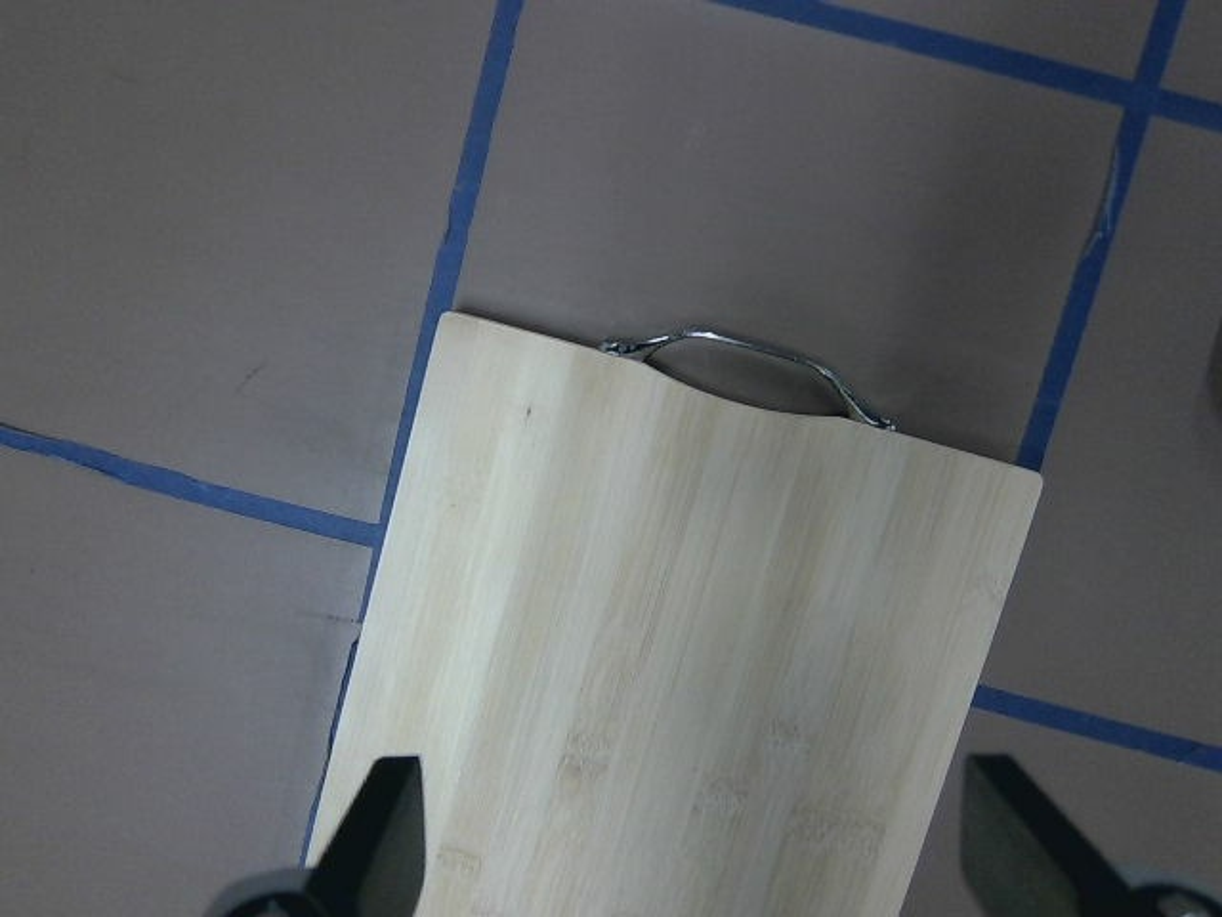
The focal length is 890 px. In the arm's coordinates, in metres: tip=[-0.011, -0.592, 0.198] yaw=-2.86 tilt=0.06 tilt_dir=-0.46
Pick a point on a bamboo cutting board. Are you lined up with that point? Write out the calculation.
Bamboo cutting board: at (680, 625)
Spot straight below the gripper: (674, 575)
Error right in the image: about 0.001 m
Error up in the image: about -0.020 m
Image right, in the arm's axes = (cos(yaw), sin(yaw)) = (cos(-2.86), sin(-2.86)) = (-0.961, -0.278)
Image up, in the arm's axes = (-sin(yaw), cos(yaw)) = (0.278, -0.961)
Move = error right * image right + error up * image up = 0.001 * (-0.961, -0.278) + (-0.020) * (0.278, -0.961) = (-0.007, 0.019) m
New position = tip + move = (-0.011, -0.592) + (-0.007, 0.019) = (-0.018, -0.573) m
Distance to move = sqrt((-0.007)^2 + 0.019^2) = 0.02025 m
Lined up (within 0.02 m)? 0.02025 >= 0.02, so no
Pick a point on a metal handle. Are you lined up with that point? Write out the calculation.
Metal handle: at (860, 411)
Spot straight below the gripper: (674, 575)
Error right in the image: about 0.072 m
Error up in the image: about 0.062 m
Image right, in the arm's axes = (cos(yaw), sin(yaw)) = (cos(-2.86), sin(-2.86)) = (-0.961, -0.278)
Image up, in the arm's axes = (-sin(yaw), cos(yaw)) = (0.278, -0.961)
Move = error right * image right + error up * image up = 0.072 * (-0.961, -0.278) + 0.062 * (0.278, -0.961) = (-0.052, -0.080) m
New position = tip + move = (-0.011, -0.592) + (-0.052, -0.080) = (-0.063, -0.672) m
Distance to move = sqrt((-0.052)^2 + (-0.080)^2) = 0.095 m
Lined up (within 0.02 m)? 0.095 >= 0.02, so no
